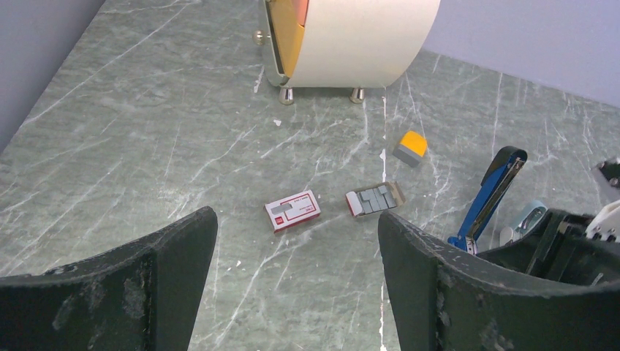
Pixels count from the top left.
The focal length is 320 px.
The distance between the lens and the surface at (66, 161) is 16 inches.
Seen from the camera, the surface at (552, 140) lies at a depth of 25 inches.
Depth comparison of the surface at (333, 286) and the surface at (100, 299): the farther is the surface at (333, 286).
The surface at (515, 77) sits 27 inches from the camera.
